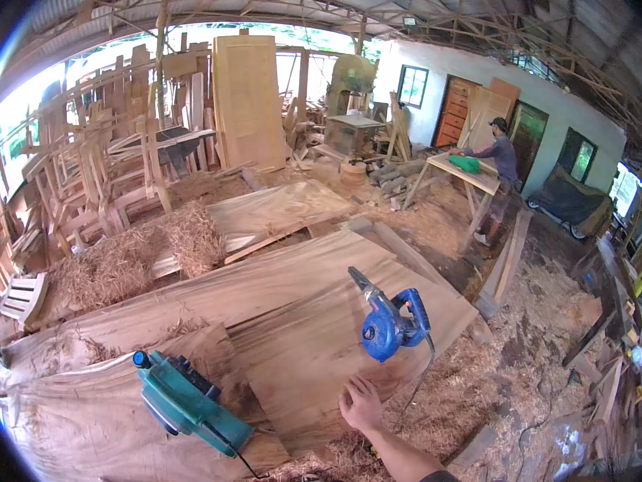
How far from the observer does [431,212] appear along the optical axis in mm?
3005

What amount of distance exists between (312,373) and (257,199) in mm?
961

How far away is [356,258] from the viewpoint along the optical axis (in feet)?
3.230

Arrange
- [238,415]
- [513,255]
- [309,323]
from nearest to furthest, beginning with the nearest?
[238,415] < [309,323] < [513,255]

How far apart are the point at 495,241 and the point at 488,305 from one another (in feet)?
4.768

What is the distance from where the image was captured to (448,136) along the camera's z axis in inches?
215.04

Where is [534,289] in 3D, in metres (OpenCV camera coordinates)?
(2.614, 0.589, 2.135)

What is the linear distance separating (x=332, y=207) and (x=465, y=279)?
1.940 metres

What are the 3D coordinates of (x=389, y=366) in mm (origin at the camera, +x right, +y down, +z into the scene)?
(198, 371, 639)

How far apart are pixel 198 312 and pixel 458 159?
2837mm

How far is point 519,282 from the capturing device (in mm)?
2182

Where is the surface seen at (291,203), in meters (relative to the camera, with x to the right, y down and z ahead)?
(-0.161, -0.202, 1.330)

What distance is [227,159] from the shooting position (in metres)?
3.197

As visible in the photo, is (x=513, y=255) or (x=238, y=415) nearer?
(x=238, y=415)

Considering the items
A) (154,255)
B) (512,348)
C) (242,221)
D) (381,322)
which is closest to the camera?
(381,322)

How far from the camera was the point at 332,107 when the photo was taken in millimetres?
3289

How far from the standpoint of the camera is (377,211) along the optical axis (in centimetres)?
304.1

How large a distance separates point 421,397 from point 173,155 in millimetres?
3863

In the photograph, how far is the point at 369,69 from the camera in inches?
104.07

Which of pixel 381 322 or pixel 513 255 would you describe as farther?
pixel 513 255

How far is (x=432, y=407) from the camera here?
4.031 ft

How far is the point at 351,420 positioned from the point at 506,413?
1.691 meters
